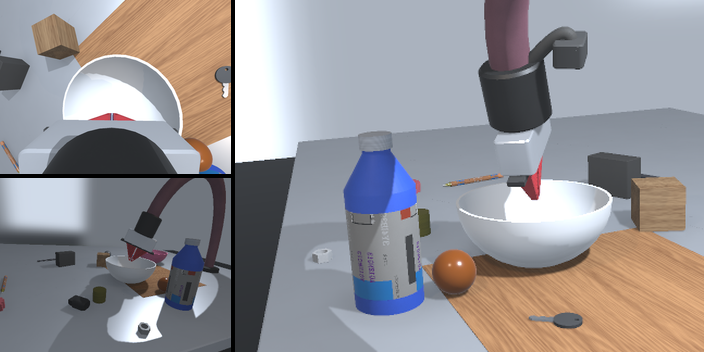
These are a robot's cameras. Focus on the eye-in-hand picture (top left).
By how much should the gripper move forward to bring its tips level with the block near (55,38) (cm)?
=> 5.3 cm
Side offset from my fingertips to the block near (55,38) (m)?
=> 0.094 m to the left
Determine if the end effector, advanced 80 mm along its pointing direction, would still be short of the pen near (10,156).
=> yes
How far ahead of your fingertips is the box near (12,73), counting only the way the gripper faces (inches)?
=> 4.6 in
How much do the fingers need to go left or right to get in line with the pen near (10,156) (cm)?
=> 28.3 cm to the left
